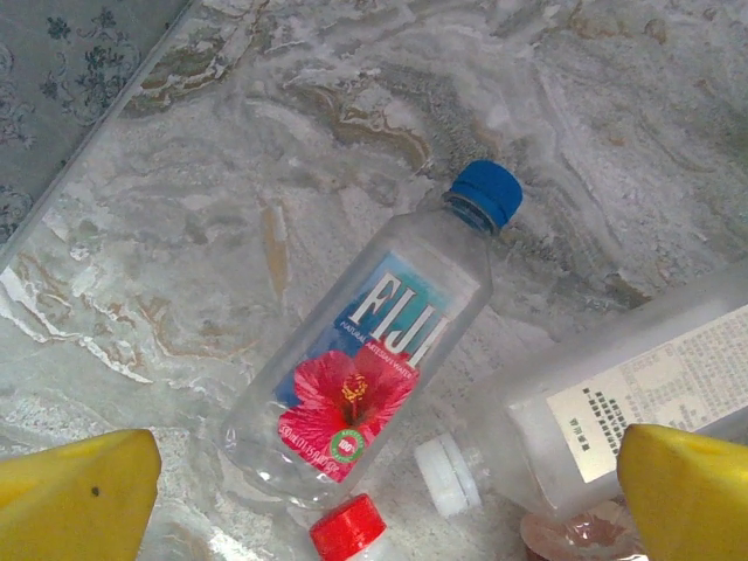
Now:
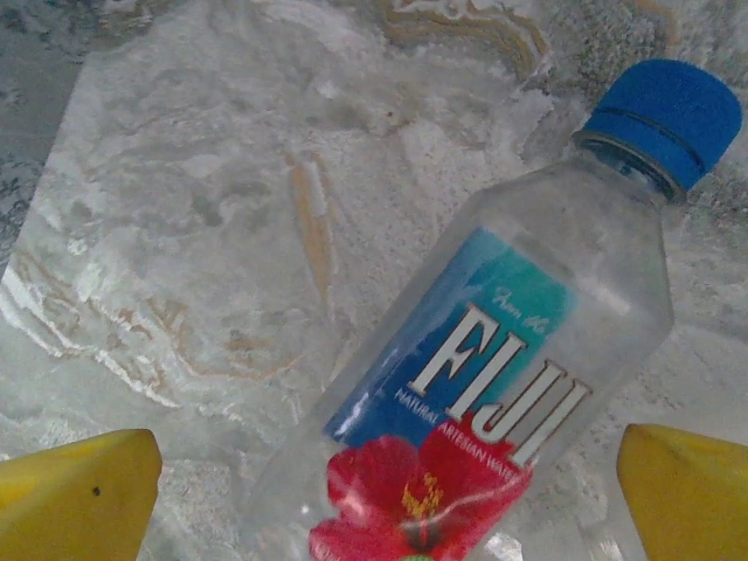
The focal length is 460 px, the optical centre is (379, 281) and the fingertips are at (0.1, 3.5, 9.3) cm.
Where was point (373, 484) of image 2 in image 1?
[323, 381]
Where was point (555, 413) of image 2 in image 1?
[432, 334]
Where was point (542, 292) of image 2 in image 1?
[425, 266]
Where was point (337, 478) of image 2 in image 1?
[300, 379]
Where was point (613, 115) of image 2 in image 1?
[463, 185]
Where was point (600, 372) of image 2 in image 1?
[455, 310]
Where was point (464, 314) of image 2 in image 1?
[382, 276]
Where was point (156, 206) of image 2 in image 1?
[154, 227]
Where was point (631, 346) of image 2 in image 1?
[472, 299]
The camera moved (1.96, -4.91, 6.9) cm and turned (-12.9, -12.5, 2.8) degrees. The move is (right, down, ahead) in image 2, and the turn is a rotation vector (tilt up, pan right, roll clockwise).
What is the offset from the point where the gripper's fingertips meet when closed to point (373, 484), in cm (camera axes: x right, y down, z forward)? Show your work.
Match in image 1: (323, 381)
Lens distortion: small
Without the rotation = (323, 381) rotated by (12.9, 12.5, -2.8) degrees = (427, 276)
Parallax in y = 276 - 484 = -208 px
Pixels from centre = 276 - 281 = -5 px
Depth = (focal length · move down - pixels from centre · move ahead) / parallax = (460 · (-4.91) - (-5) · 6.9) / (-208) = (-2258.6 - (-34.5)) / (-208) = -2224.1 / (-208) = 10.7 cm
Right of the camera = (x - centre x) · depth / focal length = (373 - 379) · 10.7 / 460 = -0.1 cm
Down from the camera = (y - centre y) · depth / focal length = (484 - 281) · 10.7 / 460 = 4.7 cm
Offset = (right, down, depth) - fingertips = (-0.1, 4.7, 10.7) - (0.1, 3.5, 9.3) = (-0.2, 1.2, 1.4) cm
If I closed now, would that point be between the fingertips? maybe
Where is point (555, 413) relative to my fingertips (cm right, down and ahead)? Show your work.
Match in image 1: (432, 334)
Lens distortion: small
Without the rotation = (432, 334) rotated by (12.9, 12.5, -2.8) degrees = (539, 224)
Parallax in y = 224 - 413 = -189 px
Pixels from centre = 224 - 281 = -57 px
Depth = (focal length · move down - pixels from centre · move ahead) / parallax = (460 · (-4.91) - (-57) · 6.9) / (-189) = (-2258.6 - (-393.3)) / (-189) = -1865.3 / (-189) = 9.9 cm
Right of the camera = (x - centre x) · depth / focal length = (555 - 379) · 9.9 / 460 = 3.8 cm
Down from the camera = (y - centre y) · depth / focal length = (413 - 281) · 9.9 / 460 = 2.8 cm
Offset = (right, down, depth) - fingertips = (3.8, 2.8, 9.9) - (0.1, 3.5, 9.3) = (3.7, -0.7, 0.6) cm
If I closed now, would that point be between the fingertips? maybe
